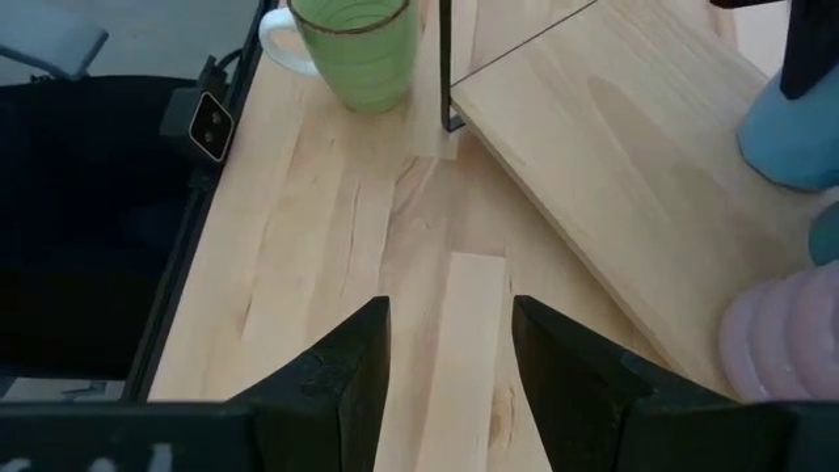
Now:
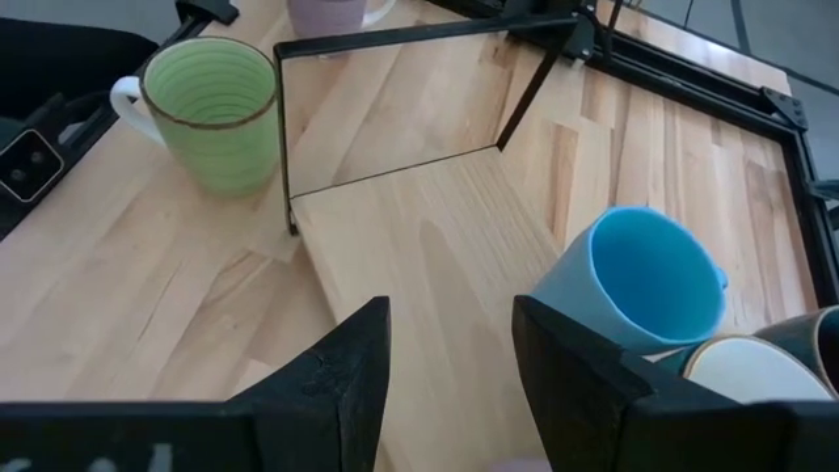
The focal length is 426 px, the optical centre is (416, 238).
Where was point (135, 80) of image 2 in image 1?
[281, 10]
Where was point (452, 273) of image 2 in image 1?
[636, 119]
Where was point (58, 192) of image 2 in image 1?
[236, 148]
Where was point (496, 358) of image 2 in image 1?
[710, 193]
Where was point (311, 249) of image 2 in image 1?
[483, 131]
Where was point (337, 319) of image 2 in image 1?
[532, 190]
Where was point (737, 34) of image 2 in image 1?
out of view
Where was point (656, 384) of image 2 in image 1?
on the gripper
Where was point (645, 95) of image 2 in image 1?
out of view
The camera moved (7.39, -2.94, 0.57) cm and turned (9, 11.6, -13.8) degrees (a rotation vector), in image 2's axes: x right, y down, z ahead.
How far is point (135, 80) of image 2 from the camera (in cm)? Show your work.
In image 1: (281, 10)
Lens distortion: small
Without the rotation = (281, 10) rotated by (-9, -11.6, 13.8) degrees = (246, 42)
Disparity in x = 246 - 135 = 111 px
Pixels from centre = 246 - 416 = -170 px
Depth = (focal length * move right - pixels from centre * move ahead) / disparity = (426 * 7.39 - (-170) * 0.57) / 111 = (3148.14 - (-96.9)) / 111 = 3245.04 / 111 = 29.2 cm
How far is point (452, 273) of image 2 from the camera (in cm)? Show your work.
In image 1: (636, 119)
Lens distortion: small
Without the rotation = (636, 119) rotated by (-9, -11.6, 13.8) degrees = (545, 235)
Disparity in x = 545 - 452 = 93 px
Pixels from centre = 545 - 416 = 129 px
Depth = (focal length * move right - pixels from centre * move ahead) / disparity = (426 * 7.39 - 129 * 0.57) / 93 = (3148.14 - 73.53) / 93 = 3074.61 / 93 = 33.1 cm
